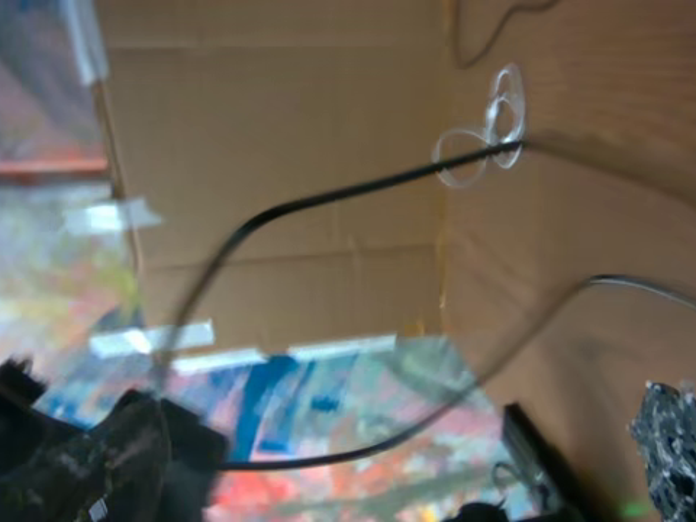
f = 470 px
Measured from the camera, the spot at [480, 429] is 1148 millimeters away.
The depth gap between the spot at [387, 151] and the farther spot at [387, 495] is 291 millimeters.
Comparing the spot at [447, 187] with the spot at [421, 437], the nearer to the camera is the spot at [447, 187].
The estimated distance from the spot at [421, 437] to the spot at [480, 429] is 153 millimeters.
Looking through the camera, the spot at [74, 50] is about 791 millimeters away.
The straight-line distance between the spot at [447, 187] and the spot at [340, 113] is 244 millimeters.
